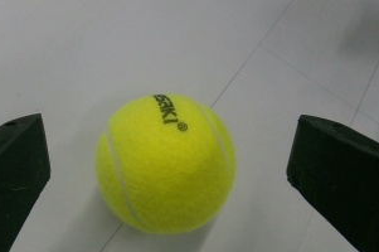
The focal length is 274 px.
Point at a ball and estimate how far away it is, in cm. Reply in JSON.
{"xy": [165, 165], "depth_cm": 10.0}
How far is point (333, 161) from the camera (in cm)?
7.6
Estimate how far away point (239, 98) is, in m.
0.20
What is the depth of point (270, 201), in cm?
17.1
